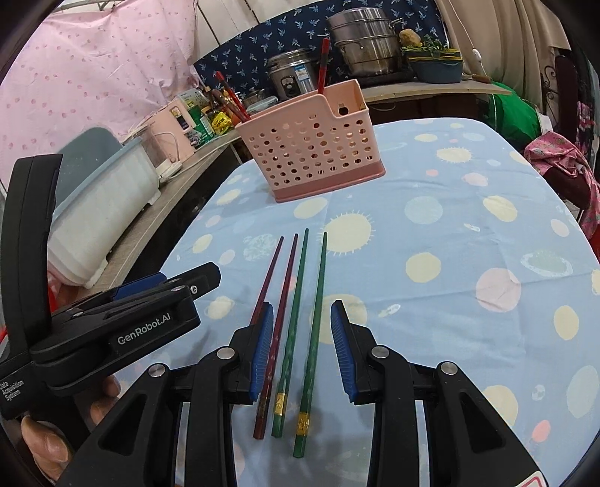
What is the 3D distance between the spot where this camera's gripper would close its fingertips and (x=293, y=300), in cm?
10.7

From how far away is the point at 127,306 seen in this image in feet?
0.263

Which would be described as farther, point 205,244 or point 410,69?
point 410,69

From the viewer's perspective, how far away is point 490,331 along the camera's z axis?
0.131 meters

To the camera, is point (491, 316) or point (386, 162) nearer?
point (491, 316)

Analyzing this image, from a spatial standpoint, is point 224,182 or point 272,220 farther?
point 224,182

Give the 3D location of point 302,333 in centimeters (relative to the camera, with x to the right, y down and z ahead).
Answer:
(0.1, 7.5, 20.5)

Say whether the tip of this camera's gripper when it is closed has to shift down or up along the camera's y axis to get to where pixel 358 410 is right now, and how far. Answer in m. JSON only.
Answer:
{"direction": "down", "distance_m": 0.081}

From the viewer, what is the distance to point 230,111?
1043mm

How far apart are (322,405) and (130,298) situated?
0.153 meters

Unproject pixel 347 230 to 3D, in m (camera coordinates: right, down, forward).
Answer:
(0.055, -0.025, 0.273)

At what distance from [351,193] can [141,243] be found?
399 millimetres

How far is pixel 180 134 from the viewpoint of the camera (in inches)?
28.80

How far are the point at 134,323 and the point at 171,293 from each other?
0.87 inches

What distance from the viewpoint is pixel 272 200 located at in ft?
1.321

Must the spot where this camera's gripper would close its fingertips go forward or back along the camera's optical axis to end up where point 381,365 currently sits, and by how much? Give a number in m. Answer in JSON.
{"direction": "back", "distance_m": 0.060}

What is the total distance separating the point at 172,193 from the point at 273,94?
0.913 metres

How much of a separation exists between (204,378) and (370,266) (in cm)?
19.4

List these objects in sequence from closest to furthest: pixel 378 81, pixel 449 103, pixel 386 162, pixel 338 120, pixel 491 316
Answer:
pixel 491 316 < pixel 338 120 < pixel 386 162 < pixel 449 103 < pixel 378 81

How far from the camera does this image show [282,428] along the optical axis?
14.6 cm

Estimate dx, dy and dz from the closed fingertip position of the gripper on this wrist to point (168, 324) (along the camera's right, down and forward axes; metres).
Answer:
(-0.060, -0.005, -0.043)

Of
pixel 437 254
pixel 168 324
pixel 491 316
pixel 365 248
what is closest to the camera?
pixel 168 324

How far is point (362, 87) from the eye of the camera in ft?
2.484

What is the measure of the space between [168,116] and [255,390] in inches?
37.53

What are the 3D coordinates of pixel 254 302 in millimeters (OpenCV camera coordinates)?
(-52, 57, 253)

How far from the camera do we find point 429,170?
0.955ft

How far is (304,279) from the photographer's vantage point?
24.9 centimetres
